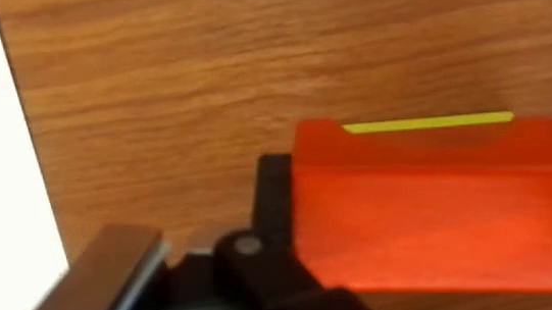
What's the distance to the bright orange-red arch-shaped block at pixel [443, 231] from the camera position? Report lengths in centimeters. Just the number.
15.4
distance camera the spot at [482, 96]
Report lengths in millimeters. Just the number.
239
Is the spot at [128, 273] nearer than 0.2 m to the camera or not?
Yep
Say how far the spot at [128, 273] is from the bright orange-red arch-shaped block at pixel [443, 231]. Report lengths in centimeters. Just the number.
6.9
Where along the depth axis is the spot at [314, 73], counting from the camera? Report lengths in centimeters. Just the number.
24.5
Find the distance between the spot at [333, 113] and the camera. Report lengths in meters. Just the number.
0.248
